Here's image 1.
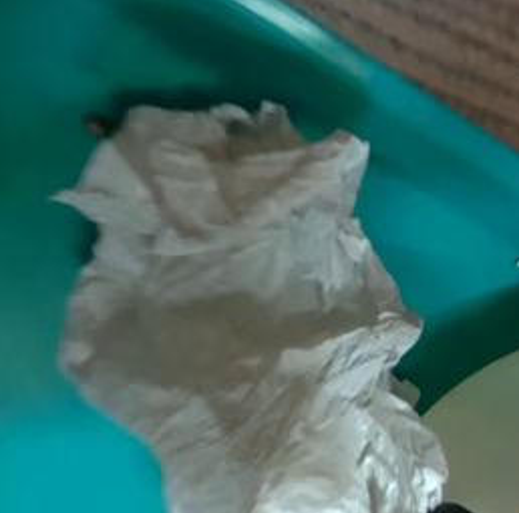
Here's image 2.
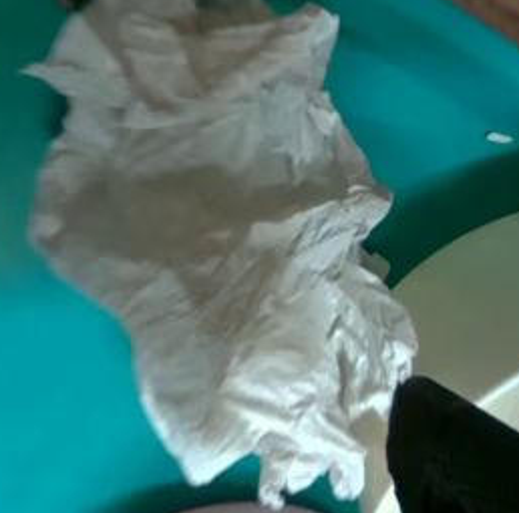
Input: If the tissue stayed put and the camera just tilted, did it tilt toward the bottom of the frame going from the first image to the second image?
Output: yes
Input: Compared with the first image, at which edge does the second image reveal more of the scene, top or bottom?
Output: bottom
